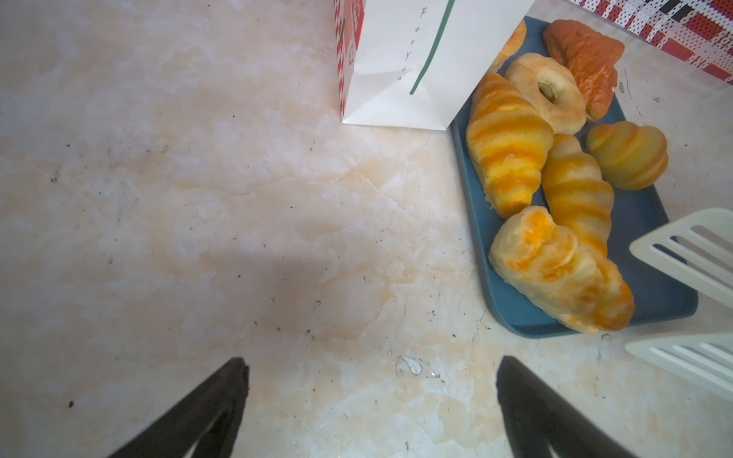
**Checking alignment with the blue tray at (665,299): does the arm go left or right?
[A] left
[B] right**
B

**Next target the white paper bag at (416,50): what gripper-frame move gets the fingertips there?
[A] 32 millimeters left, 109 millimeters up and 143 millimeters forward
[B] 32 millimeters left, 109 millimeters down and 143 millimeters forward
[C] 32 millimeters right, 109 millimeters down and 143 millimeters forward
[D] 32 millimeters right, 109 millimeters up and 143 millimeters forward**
D

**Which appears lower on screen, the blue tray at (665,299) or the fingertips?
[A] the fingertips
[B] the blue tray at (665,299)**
A

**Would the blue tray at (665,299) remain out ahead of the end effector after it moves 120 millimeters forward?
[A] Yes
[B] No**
A

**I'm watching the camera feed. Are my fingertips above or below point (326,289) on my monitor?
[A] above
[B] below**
B

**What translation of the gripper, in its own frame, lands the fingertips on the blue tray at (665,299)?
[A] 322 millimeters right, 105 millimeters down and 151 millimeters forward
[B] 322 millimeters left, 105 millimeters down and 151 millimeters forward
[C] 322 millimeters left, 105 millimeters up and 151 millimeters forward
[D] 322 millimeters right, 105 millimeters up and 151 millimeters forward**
A

